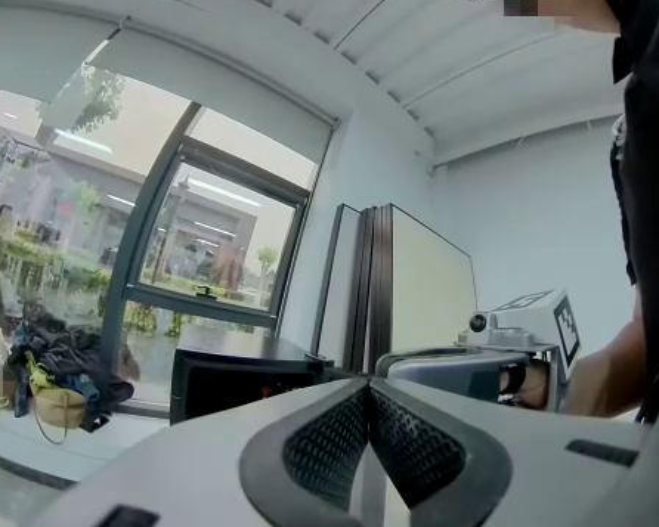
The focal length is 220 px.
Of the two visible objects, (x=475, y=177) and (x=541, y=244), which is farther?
(x=475, y=177)

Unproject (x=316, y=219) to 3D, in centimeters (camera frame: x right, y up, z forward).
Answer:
(-8.0, 27.3, 136.1)

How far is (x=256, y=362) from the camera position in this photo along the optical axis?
50.1 cm

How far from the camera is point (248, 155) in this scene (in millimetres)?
1380

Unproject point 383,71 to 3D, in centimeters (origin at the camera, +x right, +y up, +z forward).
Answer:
(35.5, 148.7, 137.3)

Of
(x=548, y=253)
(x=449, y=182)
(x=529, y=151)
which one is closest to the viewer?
(x=548, y=253)

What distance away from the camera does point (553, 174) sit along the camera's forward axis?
3.434ft

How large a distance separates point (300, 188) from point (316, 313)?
888mm

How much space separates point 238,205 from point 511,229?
6.128ft

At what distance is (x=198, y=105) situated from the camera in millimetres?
1146

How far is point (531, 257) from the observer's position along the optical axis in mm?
1105

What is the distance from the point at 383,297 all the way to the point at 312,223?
69.2 centimetres

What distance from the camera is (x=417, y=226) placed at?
1171 millimetres

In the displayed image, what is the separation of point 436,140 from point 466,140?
31.9 cm

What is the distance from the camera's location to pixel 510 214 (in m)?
1.286

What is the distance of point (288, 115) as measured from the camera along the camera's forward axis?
4.775ft

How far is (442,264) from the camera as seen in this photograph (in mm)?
1208

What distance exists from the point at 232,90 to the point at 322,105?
0.655 m

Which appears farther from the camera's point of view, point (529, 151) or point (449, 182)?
point (449, 182)

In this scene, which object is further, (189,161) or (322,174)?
(322,174)

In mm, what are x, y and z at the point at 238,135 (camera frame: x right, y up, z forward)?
(-619, 845, 1346)

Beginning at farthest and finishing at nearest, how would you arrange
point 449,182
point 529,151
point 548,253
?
point 449,182 > point 529,151 > point 548,253

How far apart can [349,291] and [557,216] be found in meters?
1.481
